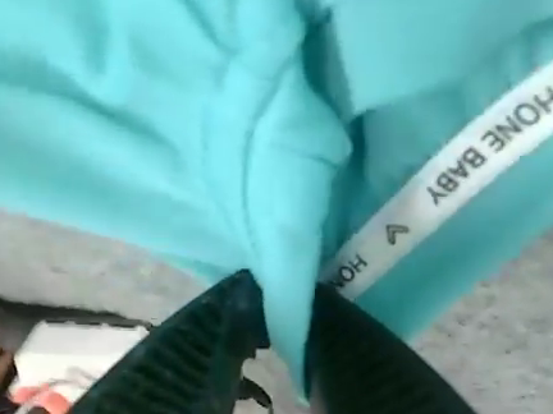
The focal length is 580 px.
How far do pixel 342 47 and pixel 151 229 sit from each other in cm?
6.8

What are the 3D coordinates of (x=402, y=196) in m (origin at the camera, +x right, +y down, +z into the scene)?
(0.026, -0.002, 0.119)

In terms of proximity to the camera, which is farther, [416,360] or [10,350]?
[10,350]

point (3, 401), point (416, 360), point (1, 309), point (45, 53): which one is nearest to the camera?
point (416, 360)

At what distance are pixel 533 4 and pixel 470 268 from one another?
55 millimetres

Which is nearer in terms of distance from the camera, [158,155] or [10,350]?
[158,155]

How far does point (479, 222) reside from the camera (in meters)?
0.12

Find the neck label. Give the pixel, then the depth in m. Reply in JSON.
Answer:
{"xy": [481, 155], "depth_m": 0.111}

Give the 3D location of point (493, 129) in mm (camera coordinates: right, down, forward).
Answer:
(41, -15, 108)

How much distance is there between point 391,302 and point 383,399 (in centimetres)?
4.1

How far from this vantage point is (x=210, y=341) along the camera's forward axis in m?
0.11

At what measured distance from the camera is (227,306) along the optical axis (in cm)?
11.9

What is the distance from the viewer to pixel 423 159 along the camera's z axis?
11.5 cm

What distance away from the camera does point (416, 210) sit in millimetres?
120

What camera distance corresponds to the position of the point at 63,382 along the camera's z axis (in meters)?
0.21

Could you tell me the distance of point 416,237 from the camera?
0.12m

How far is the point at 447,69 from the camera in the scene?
10.4cm

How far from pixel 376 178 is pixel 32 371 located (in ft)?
0.53
